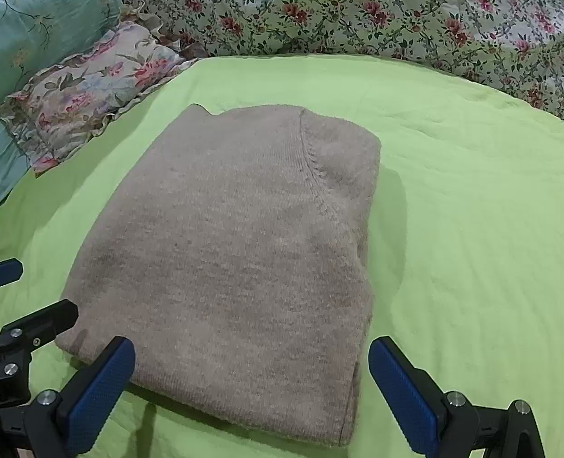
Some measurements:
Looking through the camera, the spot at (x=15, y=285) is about 9.3 in away.
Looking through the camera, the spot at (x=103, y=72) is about 17.5 in away.
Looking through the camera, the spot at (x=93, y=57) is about 17.3 in away.
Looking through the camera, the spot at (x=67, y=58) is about 16.1 in away.
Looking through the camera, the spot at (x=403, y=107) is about 13.2 in away.
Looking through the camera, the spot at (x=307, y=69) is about 17.0 in away.
